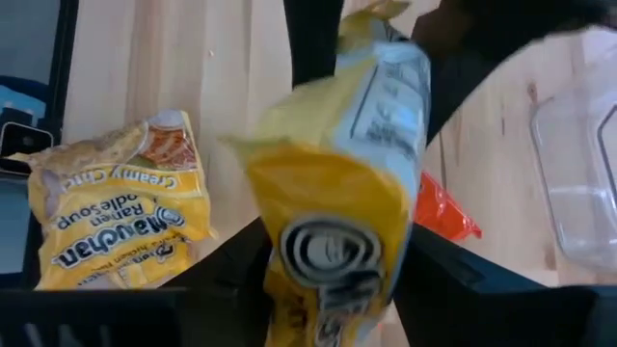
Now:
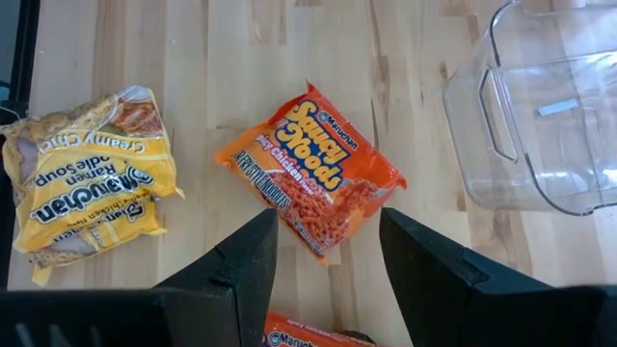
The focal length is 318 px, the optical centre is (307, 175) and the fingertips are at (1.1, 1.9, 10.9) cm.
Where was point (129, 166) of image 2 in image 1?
[158, 206]
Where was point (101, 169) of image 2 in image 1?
[128, 209]
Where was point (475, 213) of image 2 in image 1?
[569, 273]
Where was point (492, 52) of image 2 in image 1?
out of view
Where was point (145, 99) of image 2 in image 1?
[177, 126]
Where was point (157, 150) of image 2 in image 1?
[190, 185]
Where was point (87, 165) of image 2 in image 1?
[112, 205]
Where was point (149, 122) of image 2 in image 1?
[182, 153]
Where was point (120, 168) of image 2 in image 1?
[149, 207]
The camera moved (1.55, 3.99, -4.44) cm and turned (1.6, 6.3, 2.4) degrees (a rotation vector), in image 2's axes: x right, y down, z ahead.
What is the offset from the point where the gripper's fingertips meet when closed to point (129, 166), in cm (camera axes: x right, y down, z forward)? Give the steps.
Same point in image 1: (158, 206)
Lens distortion: small
With the camera's turn undone = (158, 206) rotated by (-1.6, -6.3, -2.4) degrees = (114, 225)
Shift in y = 225 - 166 = 59 px
Pixels from centre = 225 - 175 = 50 px
Depth = (focal length * move down - pixels from centre * move ahead) / shift = (318 * 3.99 - 50 * (-4.44)) / 59 = (1268.82 - (-222)) / 59 = 1490.82 / 59 = 25.3 cm
Right of the camera: about -14.3 cm
Down from the camera: about -0.8 cm
Offset = (right, down, depth) - fingertips = (-14.3, -0.8, 25.3) - (1.1, 1.9, 10.9) = (-15.4, -2.7, 14.4) cm
Between the fingers? no
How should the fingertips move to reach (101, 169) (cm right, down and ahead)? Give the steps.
Same point in image 1: (128, 209)
Lens distortion: small
With the camera's turn undone = (128, 209) rotated by (-1.6, -6.3, -2.4) degrees = (80, 230)
Shift in y = 230 - 169 = 61 px
Pixels from centre = 230 - 175 = 55 px
Depth = (focal length * move down - pixels from centre * move ahead) / shift = (318 * 3.99 - 55 * (-4.44)) / 61 = (1268.82 - (-244.2)) / 61 = 1513.02 / 61 = 24.8 cm
Right of the camera = (x - centre x) * depth / focal length = (101 - 307) * 24.8 / 318 = -16.1 cm
Down from the camera = (y - centre y) * depth / focal length = (169 - 175) * 24.8 / 318 = -0.5 cm
Offset = (right, down, depth) - fingertips = (-16.1, -0.5, 24.8) - (1.1, 1.9, 10.9) = (-17.2, -2.4, 13.9) cm
Between the fingers? no
